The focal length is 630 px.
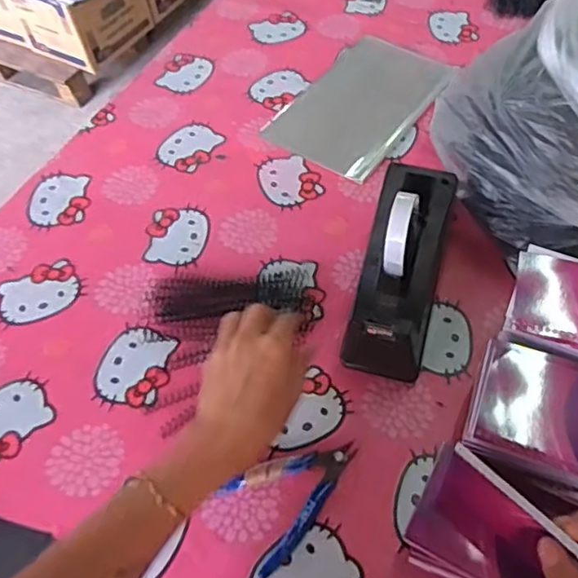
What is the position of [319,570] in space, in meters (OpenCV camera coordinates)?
(0.029, 0.229, 0.558)

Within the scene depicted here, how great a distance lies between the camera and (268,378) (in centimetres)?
52.2

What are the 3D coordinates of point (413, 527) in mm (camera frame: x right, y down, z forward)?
(103, 189, 528)

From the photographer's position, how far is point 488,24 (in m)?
0.91

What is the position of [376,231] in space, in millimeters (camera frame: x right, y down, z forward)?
(87, -57, 613)

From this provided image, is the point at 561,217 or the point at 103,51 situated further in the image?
the point at 103,51

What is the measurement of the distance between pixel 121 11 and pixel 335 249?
1908mm

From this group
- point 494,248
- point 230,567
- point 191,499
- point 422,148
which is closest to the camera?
point 191,499

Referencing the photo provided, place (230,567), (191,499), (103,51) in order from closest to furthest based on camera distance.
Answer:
1. (191,499)
2. (230,567)
3. (103,51)

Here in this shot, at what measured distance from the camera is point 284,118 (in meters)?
0.85

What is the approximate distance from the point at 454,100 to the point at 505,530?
42.4 centimetres

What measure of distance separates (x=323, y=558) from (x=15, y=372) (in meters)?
0.36

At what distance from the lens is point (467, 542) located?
51.4cm

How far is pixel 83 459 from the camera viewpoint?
0.64 meters

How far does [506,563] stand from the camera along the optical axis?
0.50 m

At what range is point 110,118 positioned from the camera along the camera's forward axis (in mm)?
886

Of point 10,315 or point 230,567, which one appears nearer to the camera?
point 230,567

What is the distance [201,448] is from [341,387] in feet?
0.60

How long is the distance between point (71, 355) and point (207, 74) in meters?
0.45

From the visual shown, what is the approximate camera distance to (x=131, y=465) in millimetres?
626

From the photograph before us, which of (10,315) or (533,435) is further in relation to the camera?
(10,315)

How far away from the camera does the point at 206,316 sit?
2.277 feet

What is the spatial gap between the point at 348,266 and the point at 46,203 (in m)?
0.39
